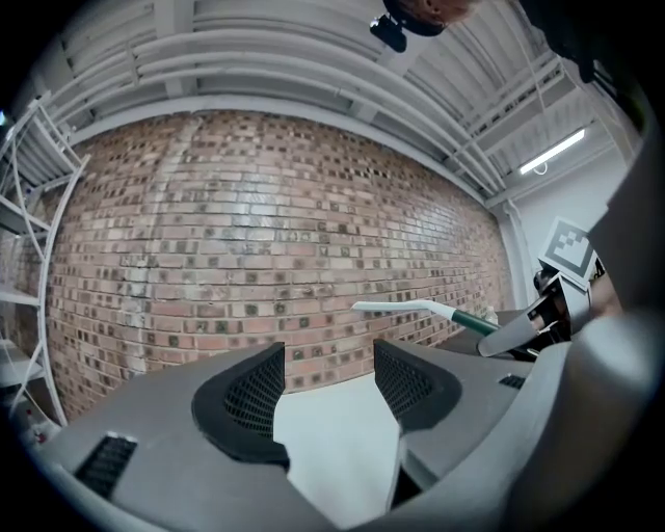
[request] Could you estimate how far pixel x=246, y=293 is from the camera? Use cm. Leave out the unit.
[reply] 55.1
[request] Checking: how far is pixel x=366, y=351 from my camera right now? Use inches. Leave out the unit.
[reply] 26.4
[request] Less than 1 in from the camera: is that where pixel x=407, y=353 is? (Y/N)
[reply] N
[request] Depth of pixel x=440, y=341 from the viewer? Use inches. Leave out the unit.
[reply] 34.3
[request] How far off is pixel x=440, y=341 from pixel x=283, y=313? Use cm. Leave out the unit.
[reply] 101.1
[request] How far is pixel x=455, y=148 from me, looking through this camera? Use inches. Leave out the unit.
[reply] 48.8
